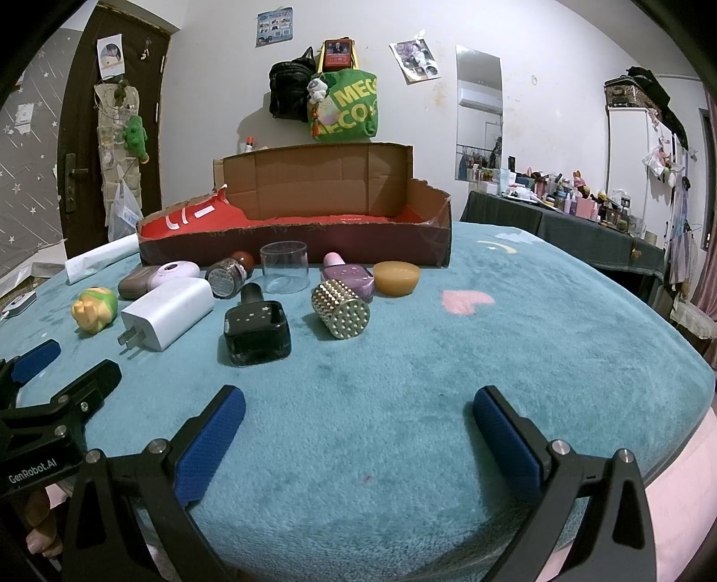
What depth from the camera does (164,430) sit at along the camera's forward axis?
0.285ft

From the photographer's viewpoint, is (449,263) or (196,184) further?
(196,184)

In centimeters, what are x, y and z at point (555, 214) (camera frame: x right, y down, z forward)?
(73.4, -36.0, 79.0)

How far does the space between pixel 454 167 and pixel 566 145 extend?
2.957ft

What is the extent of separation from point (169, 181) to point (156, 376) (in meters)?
1.731

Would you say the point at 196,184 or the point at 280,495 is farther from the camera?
the point at 196,184

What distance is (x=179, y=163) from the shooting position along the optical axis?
1.190 m

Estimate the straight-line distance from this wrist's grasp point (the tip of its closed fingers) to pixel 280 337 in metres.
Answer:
0.046

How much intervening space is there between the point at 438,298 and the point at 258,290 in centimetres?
13.0

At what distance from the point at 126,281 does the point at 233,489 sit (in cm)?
23.6

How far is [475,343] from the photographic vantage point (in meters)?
0.148

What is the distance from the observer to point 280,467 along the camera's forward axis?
8.2 centimetres

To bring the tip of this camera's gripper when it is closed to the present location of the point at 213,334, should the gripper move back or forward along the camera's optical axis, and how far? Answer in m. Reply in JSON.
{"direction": "forward", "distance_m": 0.026}

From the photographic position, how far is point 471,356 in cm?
13.8

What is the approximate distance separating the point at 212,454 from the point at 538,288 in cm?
27.7

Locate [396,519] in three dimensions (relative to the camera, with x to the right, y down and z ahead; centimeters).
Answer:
(1.1, 6.3, 6.5)

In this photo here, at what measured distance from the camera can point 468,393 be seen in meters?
0.114

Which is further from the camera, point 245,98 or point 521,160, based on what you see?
point 521,160

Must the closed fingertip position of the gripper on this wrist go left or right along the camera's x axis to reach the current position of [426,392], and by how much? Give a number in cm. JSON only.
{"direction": "right", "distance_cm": 2.9}

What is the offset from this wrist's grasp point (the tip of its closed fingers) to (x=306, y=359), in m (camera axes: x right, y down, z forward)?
(-0.028, -0.011, 0.008)

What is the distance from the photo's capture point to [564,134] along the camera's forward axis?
113.3 cm

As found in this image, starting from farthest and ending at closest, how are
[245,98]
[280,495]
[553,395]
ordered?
[245,98]
[553,395]
[280,495]

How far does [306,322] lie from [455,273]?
0.155m

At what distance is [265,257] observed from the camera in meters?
0.197

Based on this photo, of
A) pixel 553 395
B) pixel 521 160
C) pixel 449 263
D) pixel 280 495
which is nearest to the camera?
pixel 280 495

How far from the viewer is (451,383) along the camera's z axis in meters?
0.121

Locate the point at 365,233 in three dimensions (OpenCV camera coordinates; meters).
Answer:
(0.006, -0.069, 0.240)
